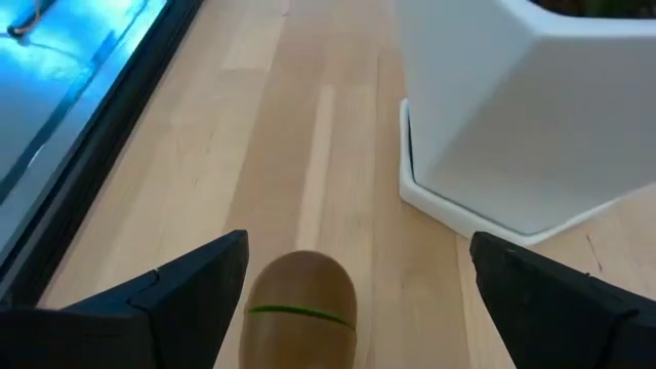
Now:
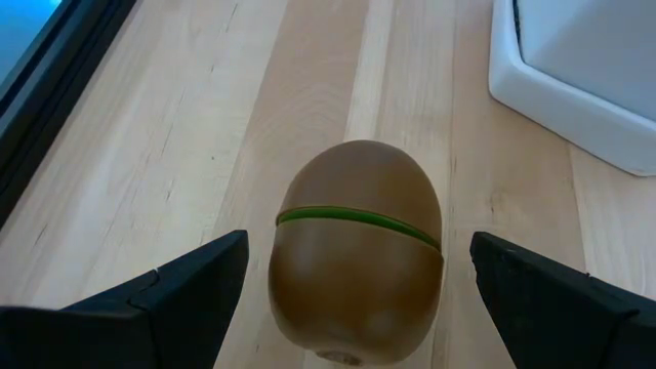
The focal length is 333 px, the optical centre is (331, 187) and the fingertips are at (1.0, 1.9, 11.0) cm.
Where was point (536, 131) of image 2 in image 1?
[434, 225]
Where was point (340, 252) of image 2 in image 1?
[285, 332]
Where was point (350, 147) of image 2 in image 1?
[294, 255]
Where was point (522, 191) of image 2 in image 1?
[423, 271]
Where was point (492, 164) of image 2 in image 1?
[402, 251]
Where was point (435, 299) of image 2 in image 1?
[350, 366]
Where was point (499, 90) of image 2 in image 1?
[405, 196]
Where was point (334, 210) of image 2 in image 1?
[282, 303]
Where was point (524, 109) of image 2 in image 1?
[424, 210]
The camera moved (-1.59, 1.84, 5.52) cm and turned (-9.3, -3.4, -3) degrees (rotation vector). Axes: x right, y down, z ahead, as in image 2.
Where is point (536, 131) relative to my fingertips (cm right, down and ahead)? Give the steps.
In image 1: (434, 225)
Lens distortion: small
Corrected for the turn = (434, 225) rotated by (9.3, 3.4, 3) degrees = (455, 177)
Parallax in x = 455 - 536 = -81 px
Pixels from centre = 455 - 331 = 124 px
Depth = (focal length · move right - pixels from centre · move ahead) / parallax = (333 · (-1.59) - 124 · 5.52) / (-81) = (-529.47 - 684.48) / (-81) = -1213.95 / (-81) = 15.0 cm
Right of the camera = (x - centre x) · depth / focal length = (536 - 331) · 15.0 / 333 = 9.2 cm
Down from the camera = (y - centre y) · depth / focal length = (131 - 187) · 15.0 / 333 = -2.5 cm
Offset = (right, down, depth) - fingertips = (9.2, -2.5, 15.0) - (1.0, 1.9, 11.0) = (8.2, -4.4, 4.0) cm
Would closing now pinch that exact spot? no
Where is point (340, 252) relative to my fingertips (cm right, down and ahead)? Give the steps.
In image 1: (285, 332)
Lens distortion: small
Corrected for the turn = (285, 332) rotated by (9.3, 3.4, 3) degrees = (301, 269)
Parallax in x = 301 - 340 = -39 px
Pixels from centre = 301 - 331 = -30 px
Depth = (focal length · move right - pixels from centre · move ahead) / parallax = (333 · (-1.59) - (-30) · 5.52) / (-39) = (-529.47 - (-165.6)) / (-39) = -363.87 / (-39) = 9.3 cm
Right of the camera = (x - centre x) · depth / focal length = (340 - 331) · 9.3 / 333 = 0.3 cm
Down from the camera = (y - centre y) · depth / focal length = (252 - 187) · 9.3 / 333 = 1.8 cm
Offset = (right, down, depth) - fingertips = (0.3, 1.8, 9.3) - (1.0, 1.9, 11.0) = (-0.7, -0.1, -1.7) cm
Would closing now pinch that exact spot? yes
